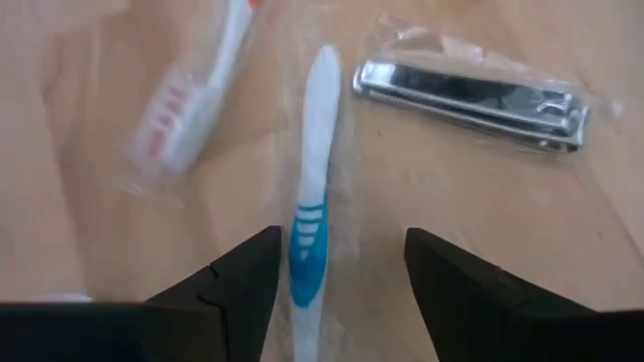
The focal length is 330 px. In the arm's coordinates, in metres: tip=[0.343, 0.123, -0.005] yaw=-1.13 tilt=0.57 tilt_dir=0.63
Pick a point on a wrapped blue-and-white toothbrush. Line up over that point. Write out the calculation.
Wrapped blue-and-white toothbrush: pixel (309, 210)
Spot straight below the gripper: (351, 238)
Error right in the image ≈ -0.014 m
Error up in the image ≈ 0.009 m
Image right, in the arm's axes = (cos(yaw), sin(yaw)) = (cos(-1.13), sin(-1.13)) = (0.427, -0.904)
Image up, in the arm's axes = (-sin(yaw), cos(yaw)) = (0.904, 0.427)
Move = error right × image right + error up × image up = -0.014 × (0.427, -0.904) + 0.009 × (0.904, 0.427) = (0.002, 0.016) m
New position = tip + move = (0.343, 0.123) + (0.002, 0.016) = (0.345, 0.139) m
Length of the move = √(0.002² + 0.016²) = 0.016 m
Lined up to begin with (within 0.02 m)? 0.016 < 0.02, so yes
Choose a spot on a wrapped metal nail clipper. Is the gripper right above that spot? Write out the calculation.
Wrapped metal nail clipper: pixel (468, 96)
Spot straight below the gripper: (351, 238)
Error right in the image ≈ 0.042 m
Error up in the image ≈ 0.050 m
Image right, in the arm's axes = (cos(yaw), sin(yaw)) = (cos(-1.13), sin(-1.13)) = (0.427, -0.904)
Image up, in the arm's axes = (-sin(yaw), cos(yaw)) = (0.904, 0.427)
Move = error right × image right + error up × image up = 0.042 × (0.427, -0.904) + 0.050 × (0.904, 0.427) = (0.063, -0.017) m
New position = tip + move = (0.343, 0.123) + (0.063, -0.017) = (0.406, 0.106) m
Length of the move = √(0.063² + (-0.017)²) = 0.065 m
Lined up (within 0.02 m)? 0.065 ≥ 0.02, so no
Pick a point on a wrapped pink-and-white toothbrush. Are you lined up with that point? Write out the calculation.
Wrapped pink-and-white toothbrush: pixel (186, 106)
Spot straight below the gripper: (351, 238)
Error right in the image ≈ -0.059 m
Error up in the image ≈ 0.047 m
Image right, in the arm's axes = (cos(yaw), sin(yaw)) = (cos(-1.13), sin(-1.13)) = (0.427, -0.904)
Image up, in the arm's axes = (-sin(yaw), cos(yaw)) = (0.904, 0.427)
Move = error right × image right + error up × image up = -0.059 × (0.427, -0.904) + 0.047 × (0.904, 0.427) = (0.017, 0.073) m
New position = tip + move = (0.343, 0.123) + (0.017, 0.073) = (0.360, 0.196) m
Length of the move = √(0.017² + 0.073²) = 0.075 m
Lined up (within 0.02 m)? 0.075 ≥ 0.02, so no
